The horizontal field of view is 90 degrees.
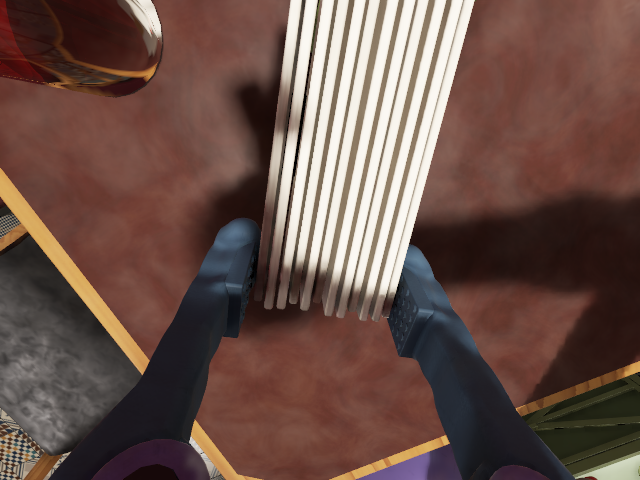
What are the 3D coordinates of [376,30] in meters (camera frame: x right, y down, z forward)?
(0.017, -0.063, 0.096)

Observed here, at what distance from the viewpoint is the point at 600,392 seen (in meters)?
1.507

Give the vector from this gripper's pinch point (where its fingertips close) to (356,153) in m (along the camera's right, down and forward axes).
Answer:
(0.010, -0.037, -0.036)

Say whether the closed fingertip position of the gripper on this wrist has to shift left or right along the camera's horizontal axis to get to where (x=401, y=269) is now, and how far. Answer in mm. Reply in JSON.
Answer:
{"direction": "right", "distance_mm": 28}

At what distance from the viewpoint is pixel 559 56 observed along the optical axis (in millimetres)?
253

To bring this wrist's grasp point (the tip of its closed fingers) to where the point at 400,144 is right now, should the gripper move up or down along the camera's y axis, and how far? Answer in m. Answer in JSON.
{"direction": "up", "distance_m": 0.040}

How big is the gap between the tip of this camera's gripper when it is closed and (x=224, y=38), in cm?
19.9

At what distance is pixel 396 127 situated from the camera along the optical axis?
0.099 m

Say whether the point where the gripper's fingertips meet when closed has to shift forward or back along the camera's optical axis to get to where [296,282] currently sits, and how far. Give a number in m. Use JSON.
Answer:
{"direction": "back", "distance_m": 0.019}

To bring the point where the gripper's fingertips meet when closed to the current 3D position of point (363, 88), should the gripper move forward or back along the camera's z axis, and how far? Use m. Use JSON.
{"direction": "back", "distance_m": 0.032}

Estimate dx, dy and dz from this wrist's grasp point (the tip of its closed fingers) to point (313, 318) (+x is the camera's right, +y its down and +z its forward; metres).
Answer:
(-0.007, 0.067, 0.178)

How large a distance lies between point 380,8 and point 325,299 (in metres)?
0.095

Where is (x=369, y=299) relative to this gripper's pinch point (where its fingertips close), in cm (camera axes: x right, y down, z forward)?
(1.7, 1.1, -2.1)

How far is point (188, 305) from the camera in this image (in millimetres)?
85

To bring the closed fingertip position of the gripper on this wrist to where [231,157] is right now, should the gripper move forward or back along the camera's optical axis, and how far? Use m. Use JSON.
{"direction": "forward", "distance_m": 0.126}

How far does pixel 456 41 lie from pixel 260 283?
0.098m

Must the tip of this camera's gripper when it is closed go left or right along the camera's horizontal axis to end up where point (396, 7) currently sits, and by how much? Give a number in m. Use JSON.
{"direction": "right", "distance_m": 0.020}

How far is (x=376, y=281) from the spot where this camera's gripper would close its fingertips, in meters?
0.030

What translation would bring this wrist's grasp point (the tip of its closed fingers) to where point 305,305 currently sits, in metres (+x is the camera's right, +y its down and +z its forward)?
(-0.006, 0.014, -0.020)

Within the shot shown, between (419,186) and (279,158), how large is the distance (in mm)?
46
